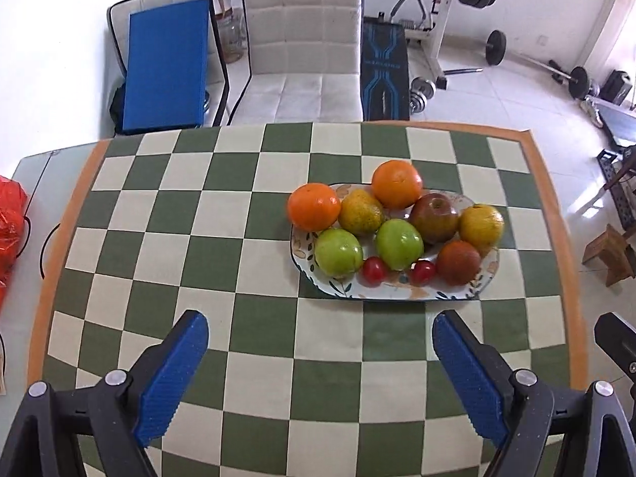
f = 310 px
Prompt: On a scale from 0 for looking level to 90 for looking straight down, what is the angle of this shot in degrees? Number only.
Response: 65

